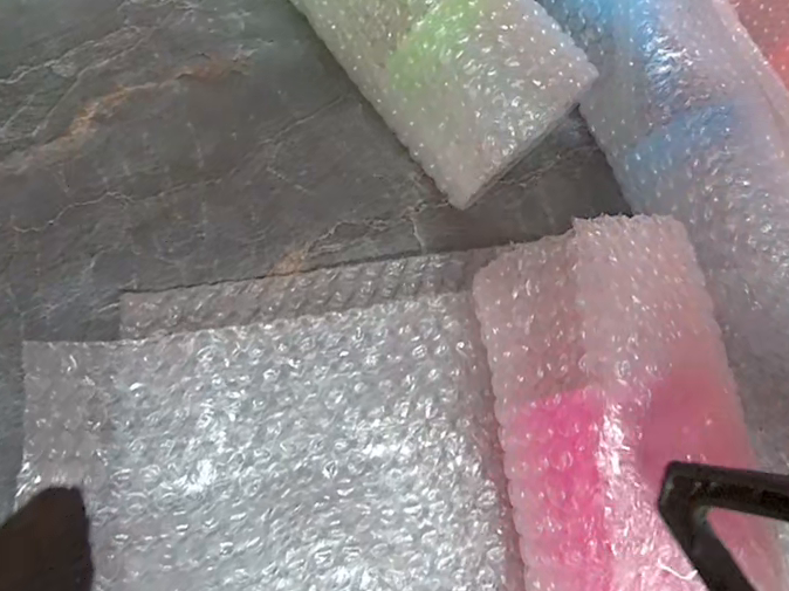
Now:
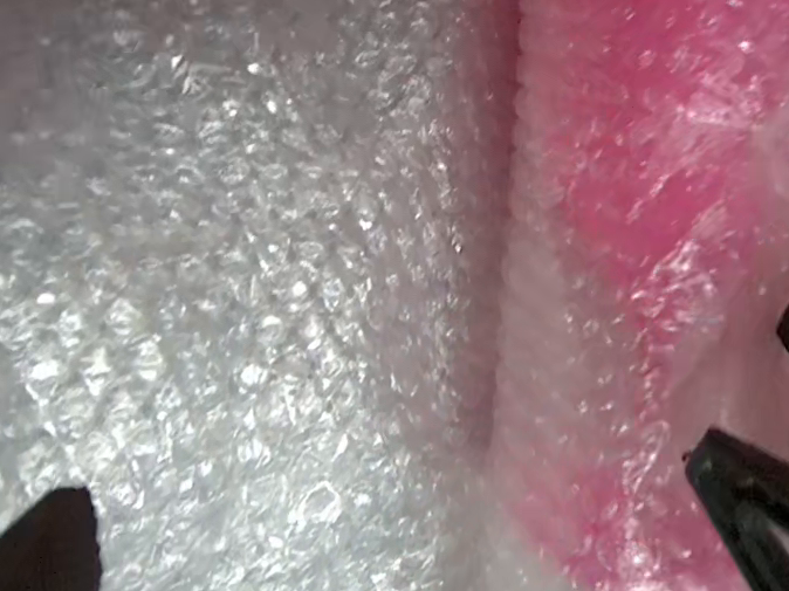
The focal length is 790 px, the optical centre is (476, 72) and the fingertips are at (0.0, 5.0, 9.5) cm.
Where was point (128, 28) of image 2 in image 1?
[287, 589]
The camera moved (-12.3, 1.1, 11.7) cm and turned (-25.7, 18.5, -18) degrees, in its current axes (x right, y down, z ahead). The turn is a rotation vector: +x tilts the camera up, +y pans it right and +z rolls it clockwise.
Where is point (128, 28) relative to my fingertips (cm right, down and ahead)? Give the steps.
In image 1: (287, 589)
Lens distortion: small
Corrected for the turn = (287, 589) rotated by (25.7, -18.5, 18) degrees = (-64, 102)
Disparity in x = -64 - 128 = -192 px
Pixels from centre = -64 - 476 = -540 px
Depth = (focal length · move right - pixels from centre · move ahead) / disparity = (790 · (-12.3) - (-540) · 11.7) / (-192) = (-9717 - (-6318)) / (-192) = -3399 / (-192) = 17.7 cm
Right of the camera = (x - centre x) · depth / focal length = (128 - 476) · 17.7 / 790 = -7.8 cm
Down from the camera = (y - centre y) · depth / focal length = (28 - 72) · 17.7 / 790 = -1.0 cm
Offset = (right, down, depth) - fingertips = (-7.8, -1.0, 17.7) - (0.0, 5.0, 9.5) = (-7.8, -6.0, 8.2) cm
Between the fingers? no
